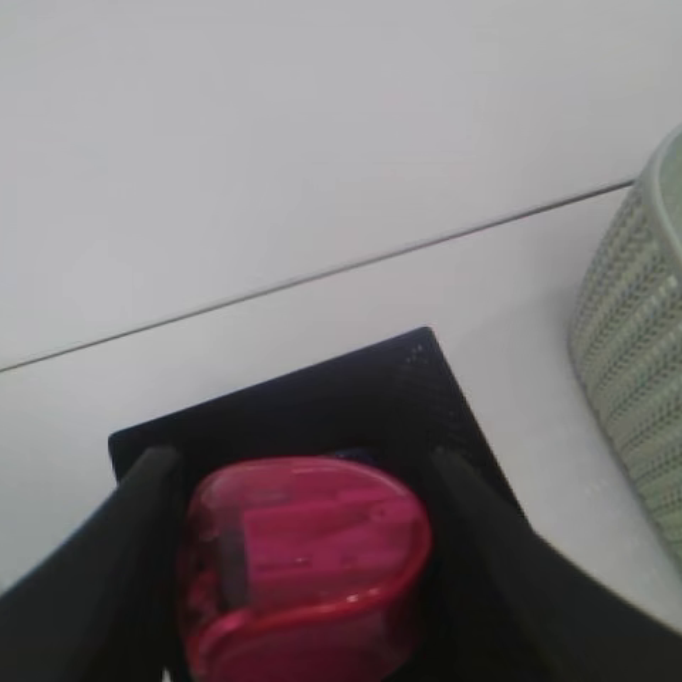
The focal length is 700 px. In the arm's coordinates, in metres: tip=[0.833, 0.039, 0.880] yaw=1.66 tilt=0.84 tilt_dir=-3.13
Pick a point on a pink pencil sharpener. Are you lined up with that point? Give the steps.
Pink pencil sharpener: pixel (304, 554)
Going straight down, the gripper lands at: (304, 502)
Offset right in the image ≈ -0.002 m
Offset up in the image ≈ -0.012 m
Image right, in the arm's axes = (cos(yaw), sin(yaw)) = (cos(1.66), sin(1.66)) = (-0.089, 0.996)
Image up, in the arm's axes = (-sin(yaw), cos(yaw)) = (-0.996, -0.089)
Move = offset right × image right + offset up × image up = -0.002 × (-0.089, 0.996) + (-0.012) × (-0.996, -0.089) = (0.012, -0.001) m
New position = tip + move = (0.833, 0.039) + (0.012, -0.001) = (0.845, 0.038) m
Distance to move = √(0.012² + (-0.001)²) = 0.012 m
Lined up (within 0.02 m)? 0.012 < 0.02, so yes
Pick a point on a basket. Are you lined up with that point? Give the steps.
Basket: pixel (657, 326)
Going straight down, the gripper lands at: (304, 502)
Offset right in the image ≈ 0.105 m
Offset up in the image ≈ 0.061 m
Image right, in the arm's axes = (cos(yaw), sin(yaw)) = (cos(1.66), sin(1.66)) = (-0.089, 0.996)
Image up, in the arm's axes = (-sin(yaw), cos(yaw)) = (-0.996, -0.089)
Move = offset right × image right + offset up × image up = 0.105 × (-0.089, 0.996) + 0.061 × (-0.996, -0.089) = (-0.070, 0.099) m
New position = tip + move = (0.833, 0.039) + (-0.070, 0.099) = (0.763, 0.138) m
Distance to move = √((-0.070)² + 0.099²) = 0.121 m
Lined up (within 0.02 m)? 0.121 ≥ 0.02, so no
